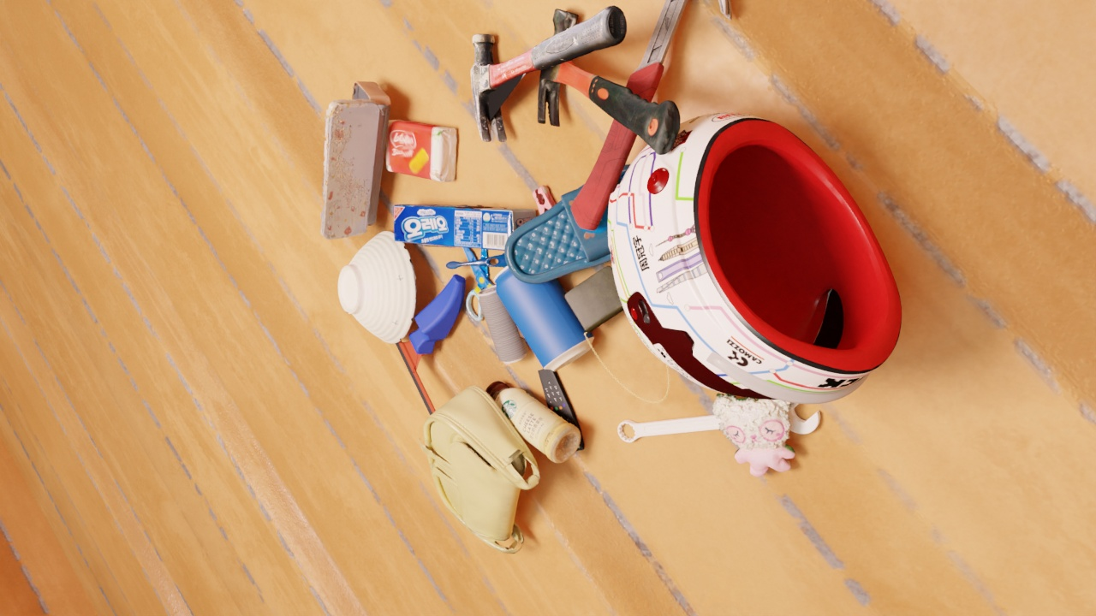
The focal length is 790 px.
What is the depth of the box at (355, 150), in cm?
115.7
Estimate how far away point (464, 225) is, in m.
1.07
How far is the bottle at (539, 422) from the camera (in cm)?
110.6
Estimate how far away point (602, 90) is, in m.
0.83
